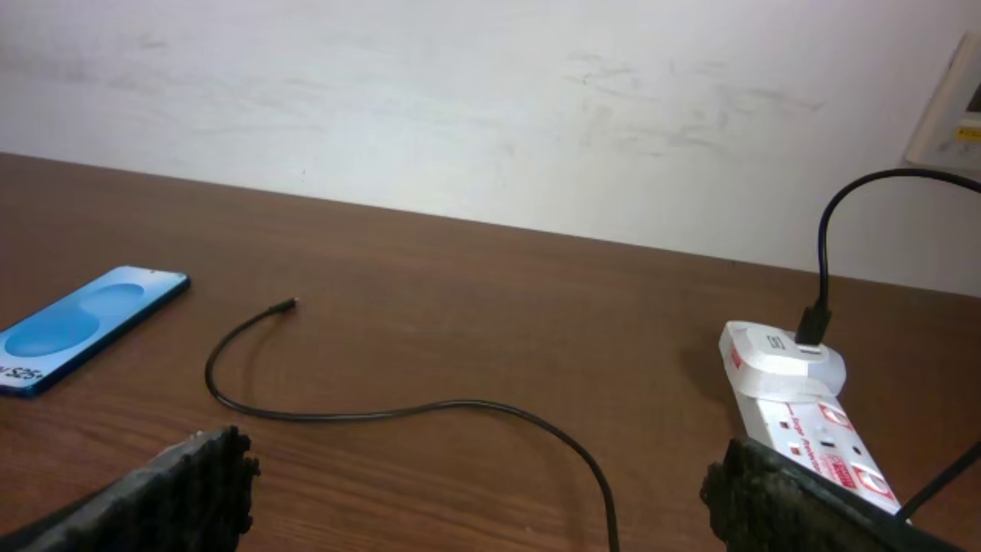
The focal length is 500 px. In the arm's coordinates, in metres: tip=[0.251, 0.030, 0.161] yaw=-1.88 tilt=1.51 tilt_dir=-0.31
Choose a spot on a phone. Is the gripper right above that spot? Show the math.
Phone: at (66, 331)
Where the gripper would land: below the picture
Offset right in the picture ≈ -0.308 m
Offset up in the picture ≈ 0.237 m
Picture right, in the arm's axes = (cos(yaw), sin(yaw)) = (cos(-1.88), sin(-1.88)) = (-0.304, -0.953)
Picture up, in the arm's axes = (-sin(yaw), cos(yaw)) = (0.953, -0.304)
Move = offset right × picture right + offset up × picture up = -0.308 × (-0.304, -0.953) + 0.237 × (0.953, -0.304) = (0.319, 0.221) m
New position = tip + move = (0.251, 0.030) + (0.319, 0.221) = (0.570, 0.251) m
Length of the move = √(0.319² + 0.221²) = 0.388 m
Lined up (within 0.02 m)? 0.388 ≥ 0.02, so no
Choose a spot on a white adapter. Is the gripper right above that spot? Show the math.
White adapter: at (785, 374)
Where the gripper would land: below the picture
Offset right in the picture ≈ 0.208 m
Offset up in the picture ≈ 0.193 m
Picture right, in the arm's axes = (cos(yaw), sin(yaw)) = (cos(-1.88), sin(-1.88)) = (-0.304, -0.953)
Picture up, in the arm's axes = (-sin(yaw), cos(yaw)) = (0.953, -0.304)
Move = offset right × picture right + offset up × picture up = 0.208 × (-0.304, -0.953) + 0.193 × (0.953, -0.304) = (0.121, -0.257) m
New position = tip + move = (0.251, 0.030) + (0.121, -0.257) = (0.372, -0.227) m
Length of the move = √(0.121² + (-0.257)²) = 0.284 m
Lined up (within 0.02 m)? 0.284 ≥ 0.02, so no
